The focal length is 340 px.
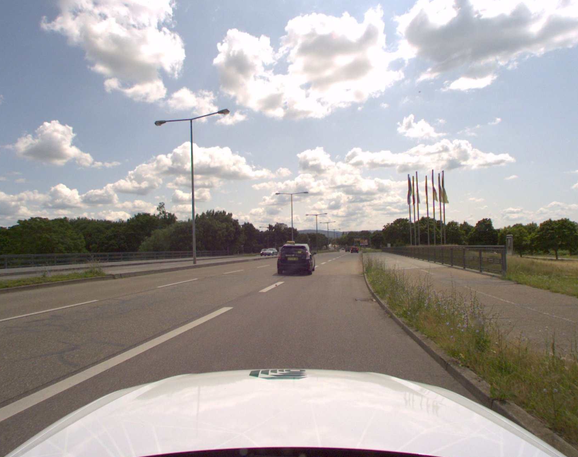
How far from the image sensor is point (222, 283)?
13359 millimetres

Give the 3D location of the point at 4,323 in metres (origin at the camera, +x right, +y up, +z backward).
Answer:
(-5.46, -1.79, -6.23)

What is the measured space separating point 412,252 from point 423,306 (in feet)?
93.4

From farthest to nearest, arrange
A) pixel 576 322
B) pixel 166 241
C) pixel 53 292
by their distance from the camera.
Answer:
pixel 166 241 → pixel 53 292 → pixel 576 322

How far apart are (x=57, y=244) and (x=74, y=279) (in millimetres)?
74428

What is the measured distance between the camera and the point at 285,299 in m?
9.47

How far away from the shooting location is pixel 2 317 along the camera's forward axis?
671 centimetres

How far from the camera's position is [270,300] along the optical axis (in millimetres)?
9353

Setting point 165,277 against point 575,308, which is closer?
point 575,308

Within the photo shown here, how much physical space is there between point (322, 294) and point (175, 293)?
454cm

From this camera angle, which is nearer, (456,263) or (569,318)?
(569,318)

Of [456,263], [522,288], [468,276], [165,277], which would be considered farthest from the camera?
[456,263]

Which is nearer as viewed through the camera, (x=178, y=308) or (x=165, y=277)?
(x=178, y=308)

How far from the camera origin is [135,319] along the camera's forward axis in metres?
6.78

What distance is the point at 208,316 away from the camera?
717 centimetres

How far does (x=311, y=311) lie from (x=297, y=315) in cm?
60

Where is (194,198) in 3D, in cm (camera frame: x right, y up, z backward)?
(-665, 204, -2374)

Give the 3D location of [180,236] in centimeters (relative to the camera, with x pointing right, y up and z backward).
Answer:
(-1947, -143, -5976)

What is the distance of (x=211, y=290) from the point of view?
11358 mm

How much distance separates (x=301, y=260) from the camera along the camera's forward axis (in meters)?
16.4

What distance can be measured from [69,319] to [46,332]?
0.90m

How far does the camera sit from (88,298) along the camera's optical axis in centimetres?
932

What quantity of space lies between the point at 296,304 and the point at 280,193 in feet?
165
